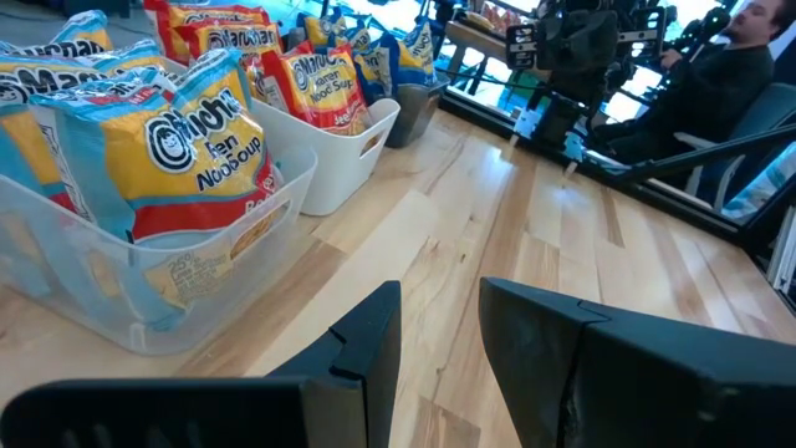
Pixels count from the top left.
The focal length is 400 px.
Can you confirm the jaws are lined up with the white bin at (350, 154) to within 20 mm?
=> No
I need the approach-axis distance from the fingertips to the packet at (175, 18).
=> 246 mm
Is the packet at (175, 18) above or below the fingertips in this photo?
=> Above
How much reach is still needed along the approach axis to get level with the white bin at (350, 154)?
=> 228 mm
